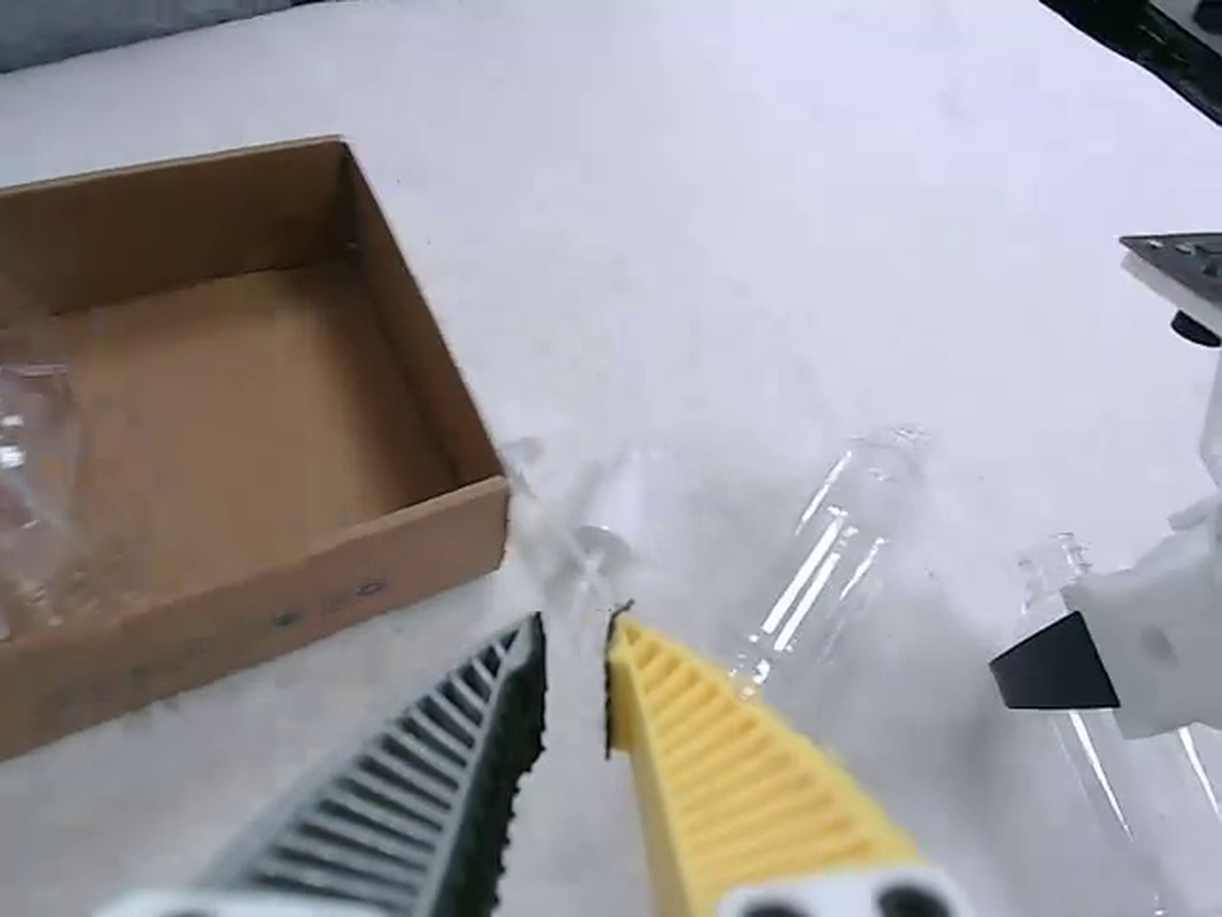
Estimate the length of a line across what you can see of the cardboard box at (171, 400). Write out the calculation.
True size: about 16.3 cm
Opposite edges: (87, 177), (268, 658)
Apparent size = sqrt((268 - 87)^2 + (658 - 177)^2) = 514 px
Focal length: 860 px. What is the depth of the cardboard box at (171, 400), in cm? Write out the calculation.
Depth = focal length * true size / apparent size = 860 * 16.3 / 514 = 27.3 cm
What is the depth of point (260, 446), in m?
0.287
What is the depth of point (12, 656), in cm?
19.8
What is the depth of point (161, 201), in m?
0.292
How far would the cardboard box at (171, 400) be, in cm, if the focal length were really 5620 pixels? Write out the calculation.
Depth = focal length * true size / apparent size = 5620 * 16.3 / 514 = 178.2 cm
